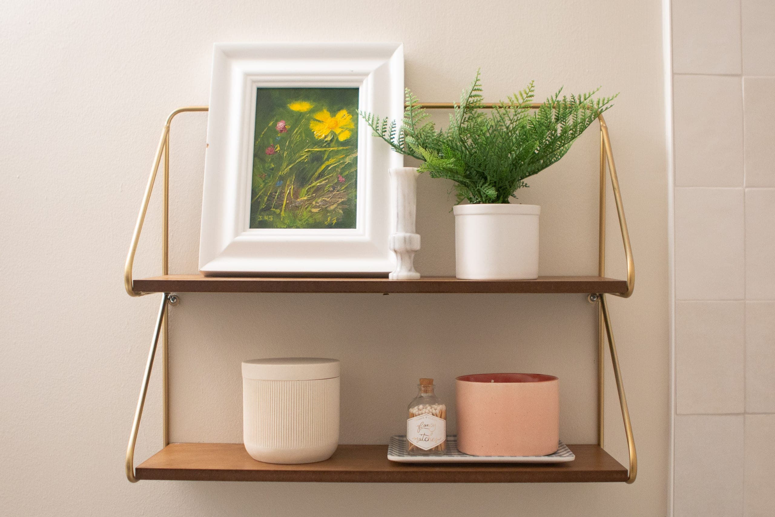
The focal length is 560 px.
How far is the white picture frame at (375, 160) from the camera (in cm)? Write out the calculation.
Edge pixels: (300, 43), (300, 275)
Physical size ≈ 33.4 cm
Size in pixels = 275 − 43 = 232 px
Depth = focal length × physical size / size in pixels = 560 × 33.4 / 232 = 80.6 cm
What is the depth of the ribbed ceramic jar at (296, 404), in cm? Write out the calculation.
Edge pixels: (290, 357), (290, 463)
Physical size ≈ 14.0 cm
Size in pixels = 463 − 357 = 106 px
Depth = focal length × physical size / size in pixels = 560 × 14.0 / 106 = 74.0 cm
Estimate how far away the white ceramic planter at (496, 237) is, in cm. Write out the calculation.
Edge pixels: (455, 241), (538, 241)
Physical size ≈ 10.8 cm
Size in pixels = 538 − 455 = 83 px
Depth = focal length × physical size / size in pixels = 560 × 10.8 / 83 = 72.9 cm
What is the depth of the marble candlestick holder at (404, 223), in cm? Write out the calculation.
Edge pixels: (405, 167), (404, 279)
Physical size ≈ 15.0 cm
Size in pixels = √((405 − 404)² + (279 − 167)²) = 112 px
Depth = focal length × physical size / size in pixels = 560 × 15.0 / 112 = 75.0 cm
